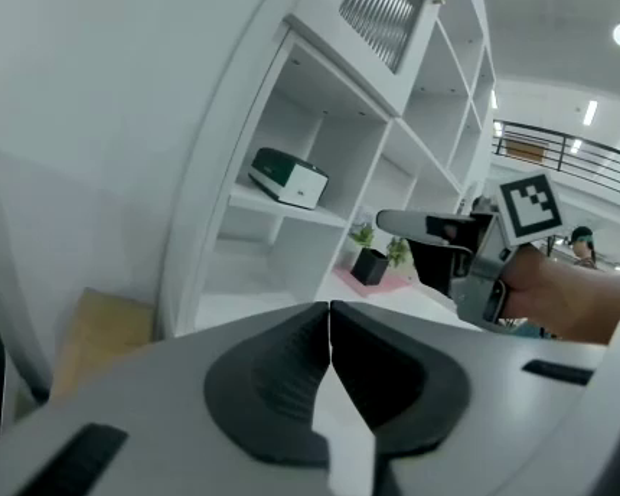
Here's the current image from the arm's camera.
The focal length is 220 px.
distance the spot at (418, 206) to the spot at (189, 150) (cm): 100.9
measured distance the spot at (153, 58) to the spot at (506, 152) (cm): 516.8
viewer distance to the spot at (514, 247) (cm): 14.3
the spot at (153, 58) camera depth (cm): 28.0
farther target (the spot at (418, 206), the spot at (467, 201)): spot at (467, 201)
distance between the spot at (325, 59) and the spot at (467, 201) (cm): 204.3
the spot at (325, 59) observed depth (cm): 24.8
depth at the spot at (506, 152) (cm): 298.8
